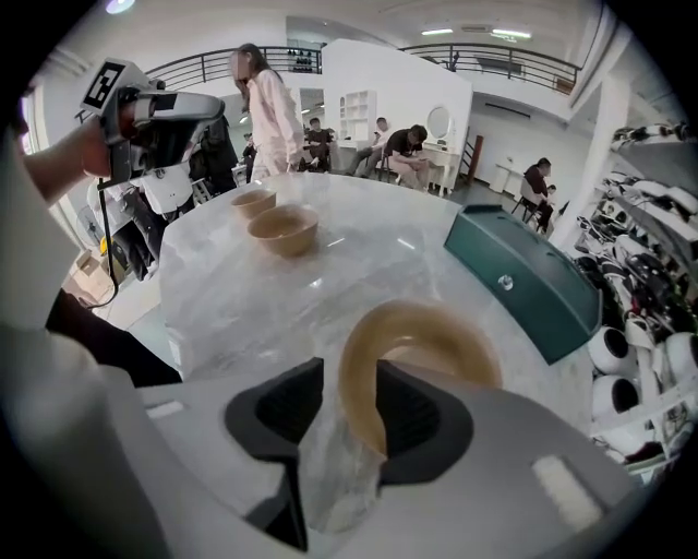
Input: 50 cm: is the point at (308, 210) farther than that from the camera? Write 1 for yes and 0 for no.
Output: 0
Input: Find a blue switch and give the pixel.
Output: I can't find the blue switch in this picture.
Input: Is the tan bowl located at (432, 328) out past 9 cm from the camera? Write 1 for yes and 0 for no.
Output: 1
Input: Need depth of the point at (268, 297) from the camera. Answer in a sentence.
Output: From where the picture was taken, the point at (268, 297) is about 20.3 cm away.
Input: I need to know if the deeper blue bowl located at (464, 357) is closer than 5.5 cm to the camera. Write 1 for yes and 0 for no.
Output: I don't see the deeper blue bowl anywhere in the frame.
